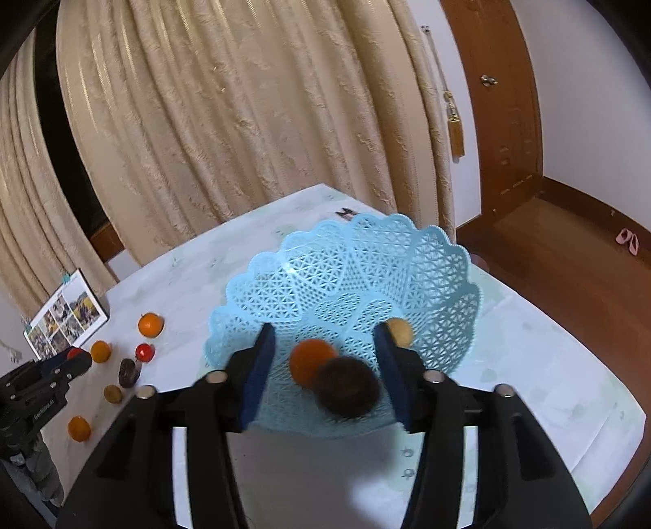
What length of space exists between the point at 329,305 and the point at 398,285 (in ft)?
0.23

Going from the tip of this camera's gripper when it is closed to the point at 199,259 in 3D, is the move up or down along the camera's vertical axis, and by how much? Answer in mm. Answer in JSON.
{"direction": "up", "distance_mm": 50}

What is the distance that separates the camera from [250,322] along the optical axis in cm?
22.2

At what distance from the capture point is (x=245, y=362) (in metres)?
0.09

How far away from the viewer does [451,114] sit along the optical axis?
2.906ft

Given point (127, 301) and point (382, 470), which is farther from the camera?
point (127, 301)

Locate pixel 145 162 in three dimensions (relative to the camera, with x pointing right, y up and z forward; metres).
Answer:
(-0.474, 0.279, 0.504)

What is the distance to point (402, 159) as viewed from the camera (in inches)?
31.24

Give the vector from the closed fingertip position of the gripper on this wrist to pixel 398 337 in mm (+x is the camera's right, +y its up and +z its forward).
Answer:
(55, -16, 45)

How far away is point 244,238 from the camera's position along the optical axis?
45.9 centimetres

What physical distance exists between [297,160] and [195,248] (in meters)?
0.46

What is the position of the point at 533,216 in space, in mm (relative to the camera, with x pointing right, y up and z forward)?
(1572, 374, 1345)

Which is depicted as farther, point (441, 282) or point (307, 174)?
point (307, 174)

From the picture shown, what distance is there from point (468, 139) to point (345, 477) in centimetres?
139.7

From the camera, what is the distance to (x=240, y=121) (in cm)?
56.9

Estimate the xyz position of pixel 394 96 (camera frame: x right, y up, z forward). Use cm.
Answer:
(23.6, 55.9, 66.1)

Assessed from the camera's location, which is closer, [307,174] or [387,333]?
[387,333]

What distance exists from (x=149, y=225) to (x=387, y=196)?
2.710 ft

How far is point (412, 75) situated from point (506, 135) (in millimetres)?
996

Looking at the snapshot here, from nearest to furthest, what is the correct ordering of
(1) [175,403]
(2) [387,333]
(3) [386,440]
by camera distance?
(1) [175,403] < (2) [387,333] < (3) [386,440]

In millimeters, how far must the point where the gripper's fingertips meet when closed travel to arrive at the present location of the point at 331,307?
113

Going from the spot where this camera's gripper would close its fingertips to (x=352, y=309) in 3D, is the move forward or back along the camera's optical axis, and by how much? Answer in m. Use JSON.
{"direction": "forward", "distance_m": 0.101}

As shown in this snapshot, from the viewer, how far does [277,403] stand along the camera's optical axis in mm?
157

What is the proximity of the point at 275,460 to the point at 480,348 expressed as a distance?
17.2 centimetres

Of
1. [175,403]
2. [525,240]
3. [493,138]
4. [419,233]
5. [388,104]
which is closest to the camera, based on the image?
[175,403]

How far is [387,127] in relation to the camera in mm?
752

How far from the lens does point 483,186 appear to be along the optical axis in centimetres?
120.1
